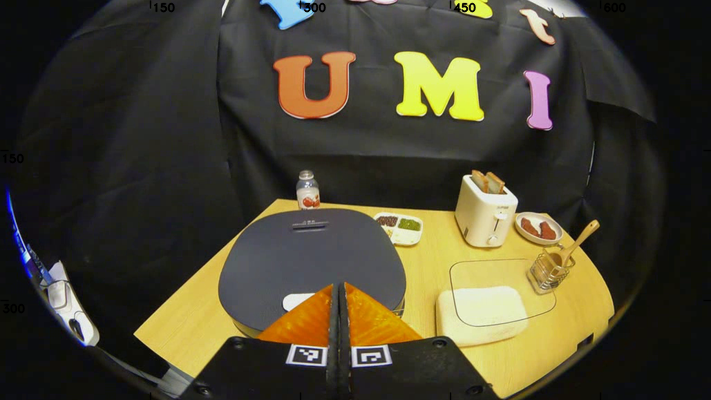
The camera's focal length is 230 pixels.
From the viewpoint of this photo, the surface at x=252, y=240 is 9 inches away.
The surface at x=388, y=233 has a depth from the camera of 23 inches.
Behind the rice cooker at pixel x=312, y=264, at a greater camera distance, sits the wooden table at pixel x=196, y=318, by 3 inches.
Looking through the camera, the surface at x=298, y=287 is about 7 inches away.
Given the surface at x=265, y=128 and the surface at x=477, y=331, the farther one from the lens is the surface at x=265, y=128.
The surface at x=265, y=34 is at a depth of 23 inches.
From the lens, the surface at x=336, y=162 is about 31 inches away.
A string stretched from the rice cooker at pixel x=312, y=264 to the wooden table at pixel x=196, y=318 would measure 13 inches.
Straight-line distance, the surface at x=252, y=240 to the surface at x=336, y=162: 23 inches.
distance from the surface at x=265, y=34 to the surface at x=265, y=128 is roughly 19 inches
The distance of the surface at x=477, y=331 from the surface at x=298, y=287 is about 12 inches.
